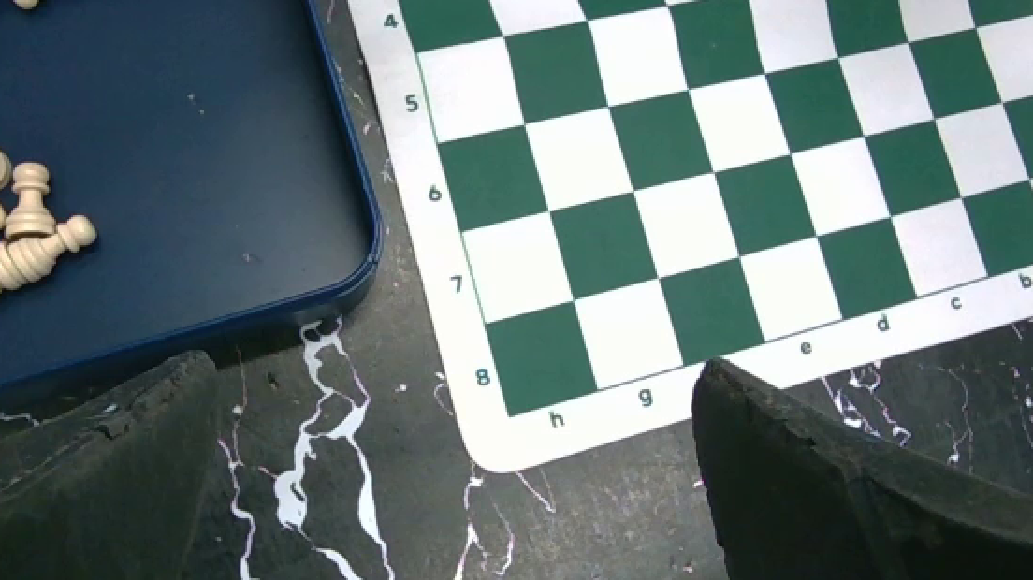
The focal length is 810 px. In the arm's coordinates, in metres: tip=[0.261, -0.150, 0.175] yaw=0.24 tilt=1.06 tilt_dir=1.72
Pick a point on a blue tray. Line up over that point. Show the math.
Blue tray: at (152, 87)
Spot straight below the gripper: (391, 398)
Offset right in the image ≈ -0.095 m
Offset up in the image ≈ 0.118 m
Image right, in the arm's axes = (cos(yaw), sin(yaw)) = (cos(0.24), sin(0.24)) = (0.971, 0.238)
Image up, in the arm's axes = (-sin(yaw), cos(yaw)) = (-0.238, 0.971)
Move = offset right * image right + offset up * image up = -0.095 * (0.971, 0.238) + 0.118 * (-0.238, 0.971) = (-0.120, 0.092) m
Target = tip + move = (0.261, -0.150) + (-0.120, 0.092) = (0.141, -0.058) m
Distance to move = sqrt((-0.120)^2 + 0.092^2) = 0.151 m
Lined up to begin with (within 0.02 m)? 0.151 >= 0.02, so no
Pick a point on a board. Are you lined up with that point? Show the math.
Board: at (758, 143)
Spot straight below the gripper: (391, 398)
Offset right in the image ≈ 0.153 m
Offset up in the image ≈ 0.109 m
Image right, in the arm's axes = (cos(yaw), sin(yaw)) = (cos(0.24), sin(0.24)) = (0.971, 0.238)
Image up, in the arm's axes = (-sin(yaw), cos(yaw)) = (-0.238, 0.971)
Move = offset right * image right + offset up * image up = 0.153 * (0.971, 0.238) + 0.109 * (-0.238, 0.971) = (0.123, 0.142) m
Target = tip + move = (0.261, -0.150) + (0.123, 0.142) = (0.384, -0.008) m
Distance to move = sqrt(0.123^2 + 0.142^2) = 0.188 m
Lined up (within 0.02 m)? 0.188 >= 0.02, so no
